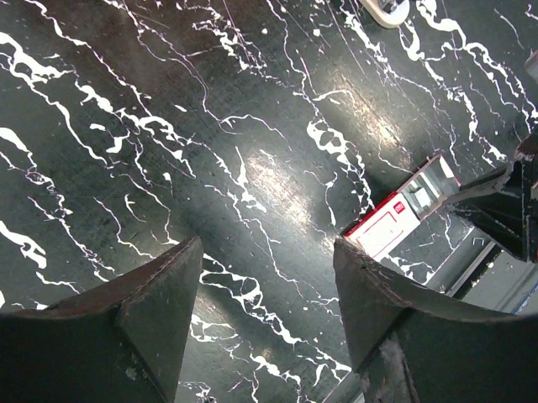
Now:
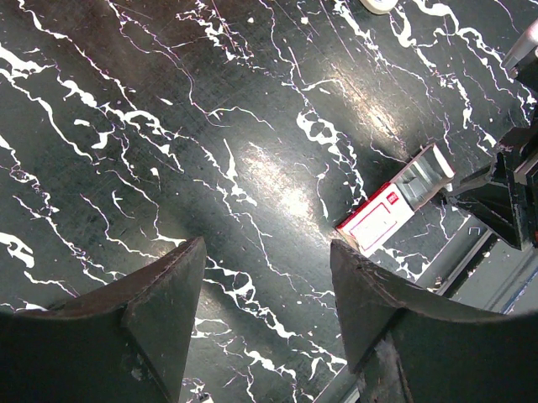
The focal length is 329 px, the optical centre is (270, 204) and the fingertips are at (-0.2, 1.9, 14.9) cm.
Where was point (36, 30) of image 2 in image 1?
[57, 37]
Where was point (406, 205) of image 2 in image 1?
[412, 214]
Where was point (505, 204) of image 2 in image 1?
[514, 215]
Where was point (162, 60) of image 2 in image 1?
[178, 67]
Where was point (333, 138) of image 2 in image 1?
[342, 147]
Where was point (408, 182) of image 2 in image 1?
[415, 192]
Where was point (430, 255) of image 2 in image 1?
[435, 264]
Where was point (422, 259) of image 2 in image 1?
[427, 268]
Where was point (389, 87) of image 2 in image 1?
[398, 99]
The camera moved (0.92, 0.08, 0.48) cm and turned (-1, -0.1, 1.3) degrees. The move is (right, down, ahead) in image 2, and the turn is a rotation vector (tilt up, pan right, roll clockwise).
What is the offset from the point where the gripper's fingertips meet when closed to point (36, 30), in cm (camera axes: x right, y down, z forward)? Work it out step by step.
Match in image 1: (57, 37)
Lens distortion: small
Corrected for the turn = (57, 37) rotated by (1, 0.1, -1.3) degrees = (52, 35)
Disparity in x = 52 - 36 = 16 px
Pixels from centre = 52 - 270 = -218 px
Depth = (focal length * move right - pixels from centre * move ahead) / disparity = (329 * 0.92 - (-218) * 0.48) / 16 = (302.68 - (-104.64)) / 16 = 407.32 / 16 = 25.5 cm
Right of the camera ~ -18.4 cm
Down from the camera ~ -13.7 cm
From the fingertips = (right, down, depth) - fingertips = (-18.4, -13.7, 25.5) - (-0.2, 1.9, 14.9) = (-18.2, -15.6, 10.6) cm
Between the fingers? no
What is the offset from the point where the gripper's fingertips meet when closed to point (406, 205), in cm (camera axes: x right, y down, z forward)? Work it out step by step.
Match in image 1: (412, 214)
Lens distortion: small
Corrected for the turn = (412, 214) rotated by (1, 0.1, -1.3) degrees = (413, 205)
Disparity in x = 413 - 406 = 7 px, too small to triangulate
Depth ~ 31.2 cm
Right of the camera = (x - centre x) * depth / focal length = (406 - 270) * 31.2 / 329 = 12.9 cm
Down from the camera = (y - centre y) * depth / focal length = (205 - 204) * 31.2 / 329 = 0.1 cm
From the fingertips = (right, down, depth) - fingertips = (12.9, 0.1, 31.2) - (-0.2, 1.9, 14.9) = (13.1, -1.8, 16.3) cm
Between the fingers? no
